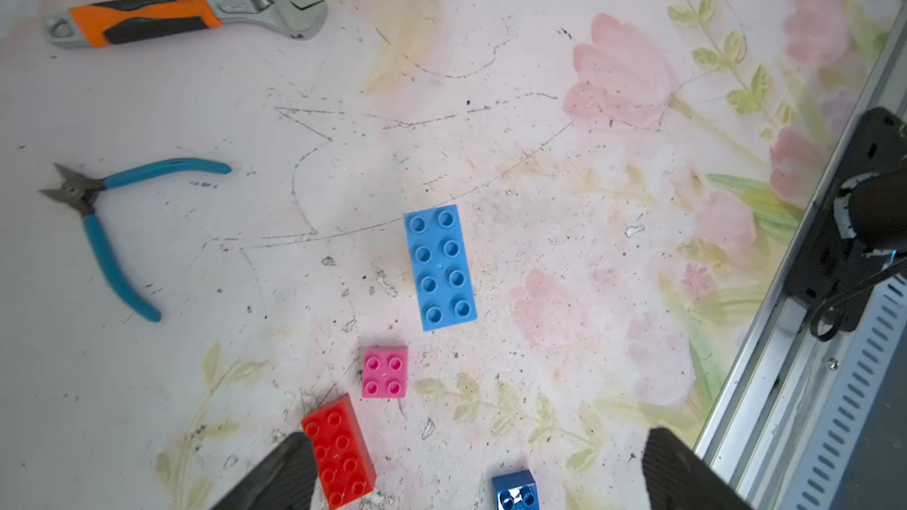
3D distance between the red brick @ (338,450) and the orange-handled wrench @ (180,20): 0.324 m
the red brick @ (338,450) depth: 0.273 m
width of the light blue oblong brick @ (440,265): 0.031 m
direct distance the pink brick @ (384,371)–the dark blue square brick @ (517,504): 0.137 m
